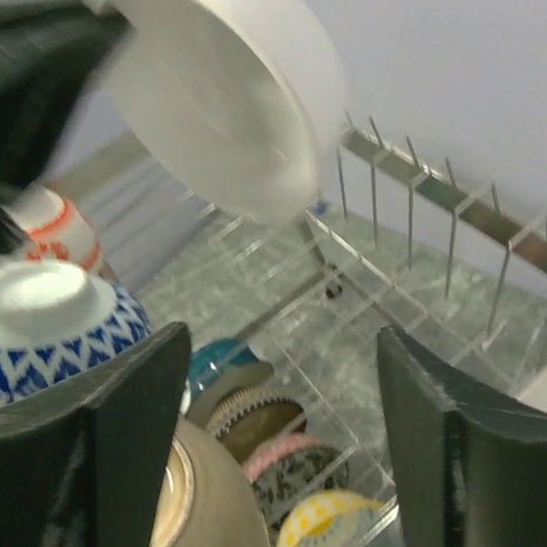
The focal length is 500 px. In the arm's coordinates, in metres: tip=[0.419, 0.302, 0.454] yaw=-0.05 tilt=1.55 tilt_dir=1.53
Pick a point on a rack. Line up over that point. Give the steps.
Rack: pixel (546, 256)
Where the gripper would land: below the image
Offset right in the image ≈ 0.100 m
Offset up in the image ≈ 0.073 m
Image right, in the arm's axes = (cos(yaw), sin(yaw)) = (cos(-0.05), sin(-0.05)) = (0.999, -0.050)
Image up, in the arm's axes = (-sin(yaw), cos(yaw)) = (0.050, 0.999)
Move = offset right × image right + offset up × image up = 0.100 × (0.999, -0.050) + 0.073 × (0.050, 0.999) = (0.104, 0.068) m
Target = tip + move = (0.419, 0.302) + (0.104, 0.068) = (0.523, 0.370) m
Distance to move = √(0.104² + 0.068²) = 0.124 m
Lined up before moving (within 0.02 m)? 0.124 ≥ 0.02, so no
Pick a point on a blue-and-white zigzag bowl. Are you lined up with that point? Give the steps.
Blue-and-white zigzag bowl: pixel (27, 331)
Where the gripper would land: below the image
Offset right in the image ≈ -0.131 m
Offset up in the image ≈ 0.038 m
Image right, in the arm's axes = (cos(yaw), sin(yaw)) = (cos(-0.05), sin(-0.05)) = (0.999, -0.050)
Image up, in the arm's axes = (-sin(yaw), cos(yaw)) = (0.050, 0.999)
Move = offset right × image right + offset up × image up = -0.131 × (0.999, -0.050) + 0.038 × (0.050, 0.999) = (-0.129, 0.045) m
Target = tip + move = (0.419, 0.302) + (-0.129, 0.045) = (0.290, 0.347) m
Distance to move = √((-0.129)² + 0.045²) = 0.137 m
Lined up (within 0.02 m)? 0.137 ≥ 0.02, so no
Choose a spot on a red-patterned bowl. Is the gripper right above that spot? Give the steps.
Red-patterned bowl: pixel (45, 227)
Where the gripper would land: below the image
Offset right in the image ≈ -0.177 m
Offset up in the image ≈ 0.134 m
Image right, in the arm's axes = (cos(yaw), sin(yaw)) = (cos(-0.05), sin(-0.05)) = (0.999, -0.050)
Image up, in the arm's axes = (-sin(yaw), cos(yaw)) = (0.050, 0.999)
Move = offset right × image right + offset up × image up = -0.177 × (0.999, -0.050) + 0.134 × (0.050, 0.999) = (-0.170, 0.143) m
Target = tip + move = (0.419, 0.302) + (-0.170, 0.143) = (0.249, 0.445) m
Distance to move = √((-0.170)² + 0.143²) = 0.222 m
Lined up (within 0.02 m)? 0.222 ≥ 0.02, so no
